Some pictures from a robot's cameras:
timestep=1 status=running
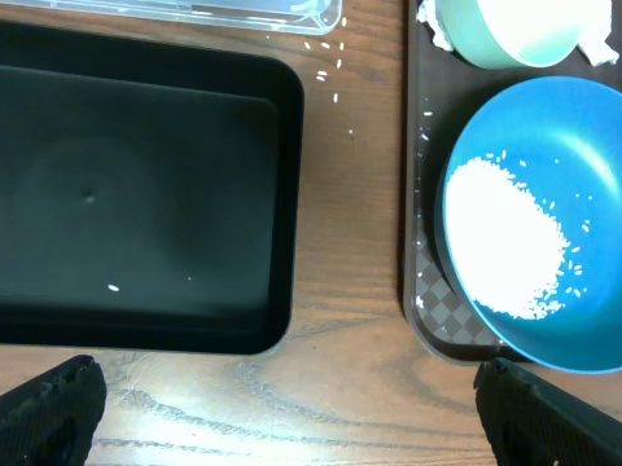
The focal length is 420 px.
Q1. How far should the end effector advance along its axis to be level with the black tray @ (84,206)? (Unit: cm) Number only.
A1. 18.0

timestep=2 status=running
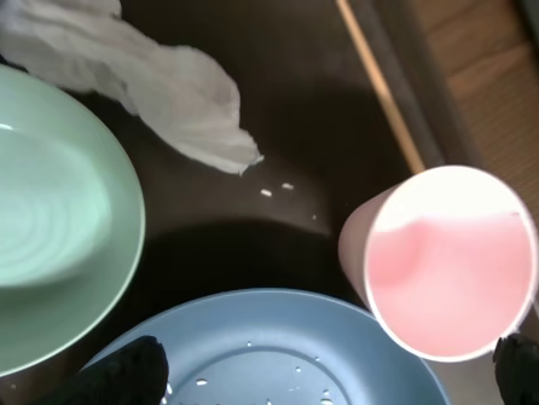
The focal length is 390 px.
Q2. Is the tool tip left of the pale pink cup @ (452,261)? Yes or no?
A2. yes

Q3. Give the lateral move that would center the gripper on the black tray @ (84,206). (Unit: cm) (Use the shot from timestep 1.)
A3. left: 13.3

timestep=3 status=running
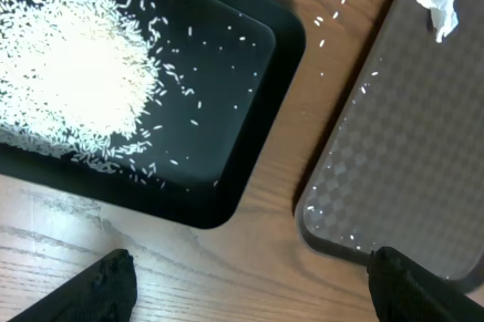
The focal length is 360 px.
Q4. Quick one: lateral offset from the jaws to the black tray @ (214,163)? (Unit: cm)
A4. left: 3.1

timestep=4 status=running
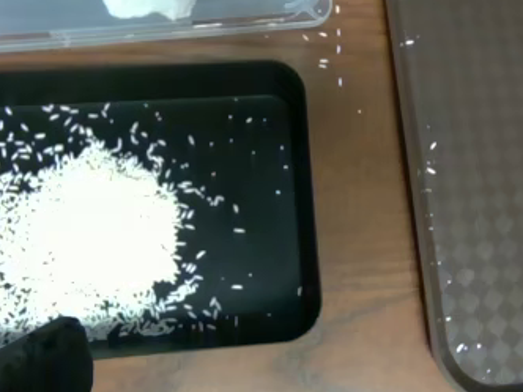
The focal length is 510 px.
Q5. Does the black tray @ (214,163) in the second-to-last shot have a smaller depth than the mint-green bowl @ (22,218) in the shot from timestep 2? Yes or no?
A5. no

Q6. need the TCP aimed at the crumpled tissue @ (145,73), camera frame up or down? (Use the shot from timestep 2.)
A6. up

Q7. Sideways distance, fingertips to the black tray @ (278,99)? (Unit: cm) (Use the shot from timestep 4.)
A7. left: 3.7

